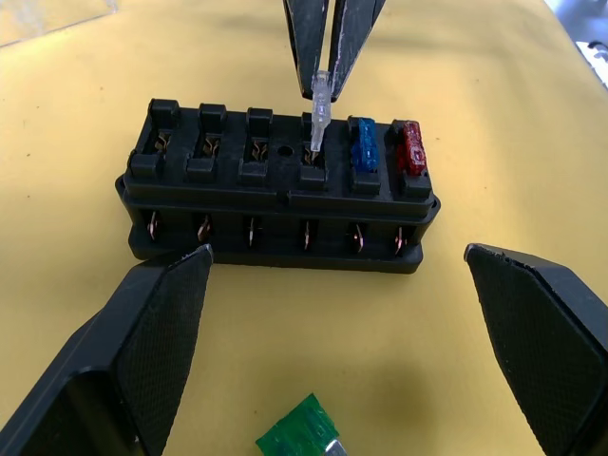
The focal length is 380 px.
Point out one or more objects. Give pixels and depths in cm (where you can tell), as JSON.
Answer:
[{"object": "blue fuse", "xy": [366, 155], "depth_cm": 11.2}, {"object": "red fuse", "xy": [410, 146], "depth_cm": 11.5}, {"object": "clear grey fuse", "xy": [322, 106]}]

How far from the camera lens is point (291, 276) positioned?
12.4 cm

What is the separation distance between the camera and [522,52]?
0.22 m

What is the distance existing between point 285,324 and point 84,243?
2.91 inches

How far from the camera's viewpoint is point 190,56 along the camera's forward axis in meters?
0.19

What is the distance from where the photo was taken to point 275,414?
0.10m

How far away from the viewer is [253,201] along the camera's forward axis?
0.366ft

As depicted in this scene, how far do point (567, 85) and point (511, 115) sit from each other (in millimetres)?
51

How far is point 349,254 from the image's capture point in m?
0.12

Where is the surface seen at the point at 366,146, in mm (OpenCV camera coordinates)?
(19, -24, 115)

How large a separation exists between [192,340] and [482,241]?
107 millimetres

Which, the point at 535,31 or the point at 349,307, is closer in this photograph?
the point at 349,307

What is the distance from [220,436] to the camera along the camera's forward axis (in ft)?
0.31

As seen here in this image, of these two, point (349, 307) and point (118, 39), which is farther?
point (118, 39)

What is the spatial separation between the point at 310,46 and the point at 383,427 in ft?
0.34

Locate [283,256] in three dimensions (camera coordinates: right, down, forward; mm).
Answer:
(-7, 10, 121)

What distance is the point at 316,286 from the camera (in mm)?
123

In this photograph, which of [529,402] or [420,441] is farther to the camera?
[420,441]
